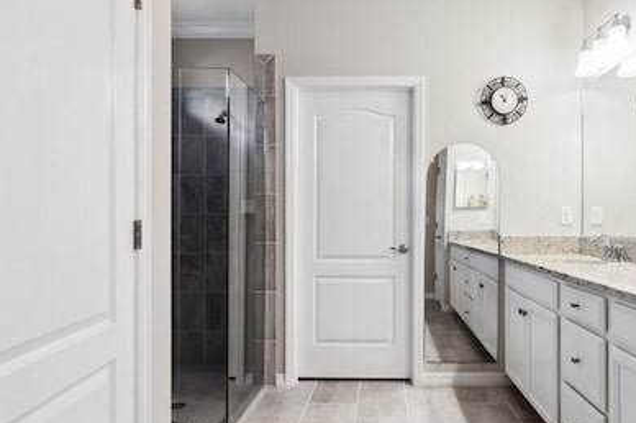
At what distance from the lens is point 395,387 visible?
121 inches

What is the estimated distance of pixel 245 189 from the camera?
9.98 feet

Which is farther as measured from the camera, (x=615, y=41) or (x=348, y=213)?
(x=348, y=213)

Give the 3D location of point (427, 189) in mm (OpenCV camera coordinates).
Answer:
(750, -148, 3147)

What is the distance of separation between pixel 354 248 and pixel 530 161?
4.40 ft

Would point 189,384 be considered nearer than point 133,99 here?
No

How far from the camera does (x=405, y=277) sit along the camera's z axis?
3216 millimetres

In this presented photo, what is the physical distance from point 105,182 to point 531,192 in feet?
8.62

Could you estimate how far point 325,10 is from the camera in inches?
131

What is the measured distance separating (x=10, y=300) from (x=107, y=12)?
0.80 meters

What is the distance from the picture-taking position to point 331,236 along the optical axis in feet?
10.8

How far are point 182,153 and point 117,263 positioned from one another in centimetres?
150

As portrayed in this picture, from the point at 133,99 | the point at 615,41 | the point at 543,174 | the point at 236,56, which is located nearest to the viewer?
the point at 133,99

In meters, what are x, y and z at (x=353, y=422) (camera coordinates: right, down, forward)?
(0.20, 1.17, 2.56)

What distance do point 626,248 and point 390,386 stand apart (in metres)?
1.72

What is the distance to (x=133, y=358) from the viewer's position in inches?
59.1

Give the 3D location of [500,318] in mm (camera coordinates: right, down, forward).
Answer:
(1228, 720, 2985)

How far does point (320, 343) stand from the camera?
3286mm

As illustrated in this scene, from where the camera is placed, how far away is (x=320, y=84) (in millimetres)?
3279

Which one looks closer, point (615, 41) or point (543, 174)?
point (615, 41)

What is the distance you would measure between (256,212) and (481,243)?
1.52 m

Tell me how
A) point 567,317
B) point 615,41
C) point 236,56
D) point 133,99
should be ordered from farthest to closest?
point 236,56
point 615,41
point 567,317
point 133,99

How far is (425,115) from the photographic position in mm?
3167
